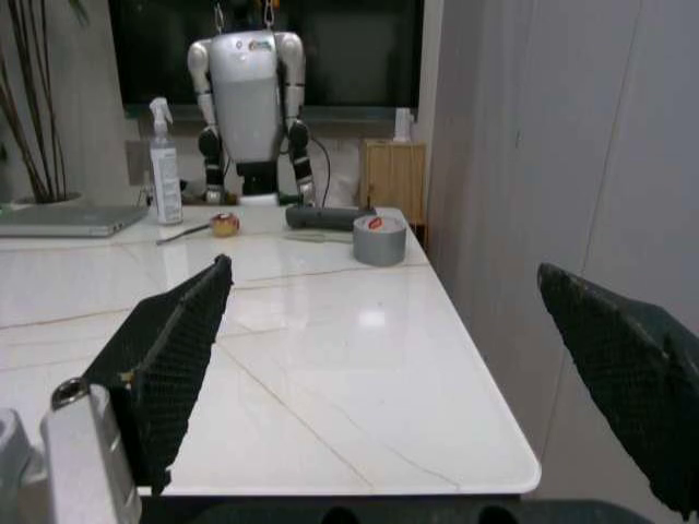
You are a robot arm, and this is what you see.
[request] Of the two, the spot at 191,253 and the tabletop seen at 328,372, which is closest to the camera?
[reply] The tabletop seen at 328,372.
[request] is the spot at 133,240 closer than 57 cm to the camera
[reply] No.
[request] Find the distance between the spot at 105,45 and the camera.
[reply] 238.3 cm.
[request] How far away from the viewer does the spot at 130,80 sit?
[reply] 231.2 cm.
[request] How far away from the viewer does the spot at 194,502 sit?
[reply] 28.6 cm.
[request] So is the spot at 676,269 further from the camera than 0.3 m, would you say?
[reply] Yes.
